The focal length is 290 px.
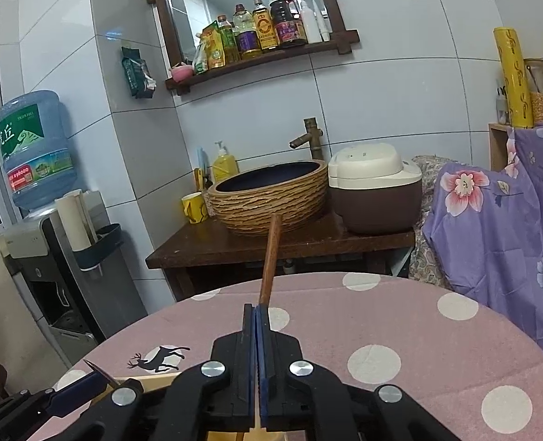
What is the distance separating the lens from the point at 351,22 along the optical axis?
85.5cm

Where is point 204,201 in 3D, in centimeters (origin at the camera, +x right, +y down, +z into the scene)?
(-26.1, -7.7, 108.9)

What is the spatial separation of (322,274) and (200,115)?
2.876 ft

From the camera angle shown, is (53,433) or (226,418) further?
(53,433)

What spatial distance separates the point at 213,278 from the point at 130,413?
0.904 meters

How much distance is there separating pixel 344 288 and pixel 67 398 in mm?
455

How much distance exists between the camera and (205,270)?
0.913 meters

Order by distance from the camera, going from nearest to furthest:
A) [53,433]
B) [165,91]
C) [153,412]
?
[153,412] → [53,433] → [165,91]

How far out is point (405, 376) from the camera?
0.930 feet

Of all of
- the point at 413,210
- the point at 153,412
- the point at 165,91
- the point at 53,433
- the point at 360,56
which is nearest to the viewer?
the point at 153,412

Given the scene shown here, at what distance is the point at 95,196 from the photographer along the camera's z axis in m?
0.858

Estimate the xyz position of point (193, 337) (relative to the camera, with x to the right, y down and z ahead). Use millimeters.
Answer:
(-132, 198, 447)

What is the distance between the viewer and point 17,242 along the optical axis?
66.5 cm

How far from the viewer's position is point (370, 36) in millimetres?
863

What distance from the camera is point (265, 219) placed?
757mm

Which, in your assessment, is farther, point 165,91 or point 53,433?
point 165,91

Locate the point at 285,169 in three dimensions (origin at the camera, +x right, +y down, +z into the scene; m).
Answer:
(0.052, -0.188, 1.035)

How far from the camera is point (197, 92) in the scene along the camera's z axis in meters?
1.079

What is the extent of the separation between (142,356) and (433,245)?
0.654 metres

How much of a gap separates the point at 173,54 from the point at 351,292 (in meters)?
1.125

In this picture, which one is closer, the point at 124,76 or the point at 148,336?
the point at 148,336

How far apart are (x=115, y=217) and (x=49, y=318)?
50.1cm

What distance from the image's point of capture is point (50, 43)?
684 mm
